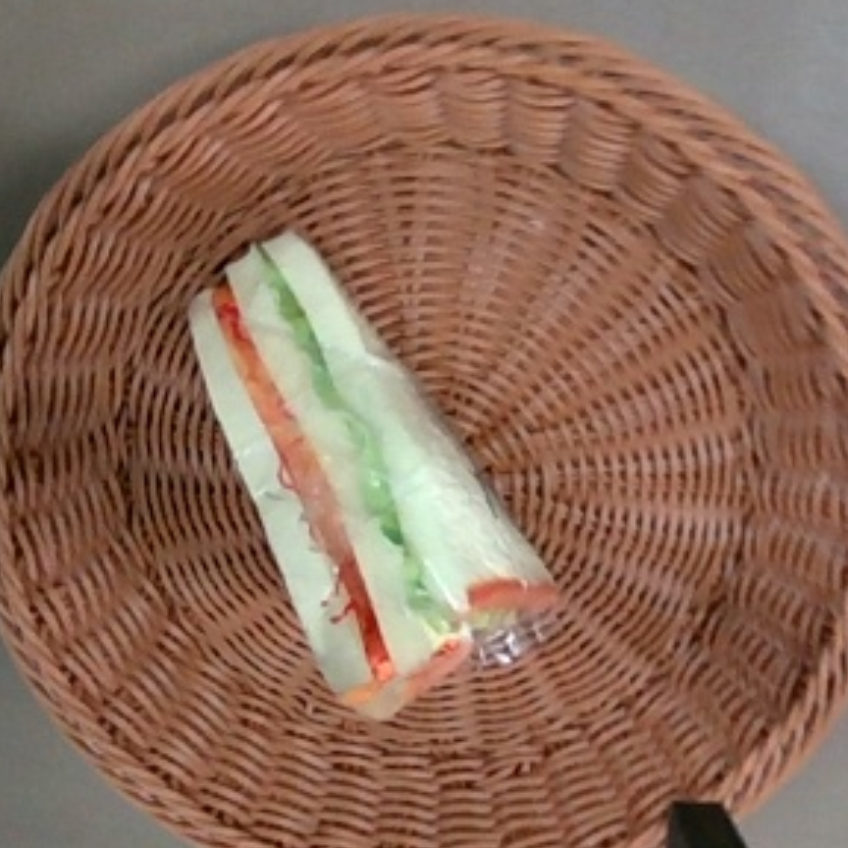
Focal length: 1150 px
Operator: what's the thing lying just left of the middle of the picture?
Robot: a wrapped sandwich
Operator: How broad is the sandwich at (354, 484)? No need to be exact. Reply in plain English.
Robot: I'd say 6 centimeters.
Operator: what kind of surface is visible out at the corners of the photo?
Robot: it's a plain grey surface.
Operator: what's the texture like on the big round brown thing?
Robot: it has a woven wicker texture with strands fanning out from the center.
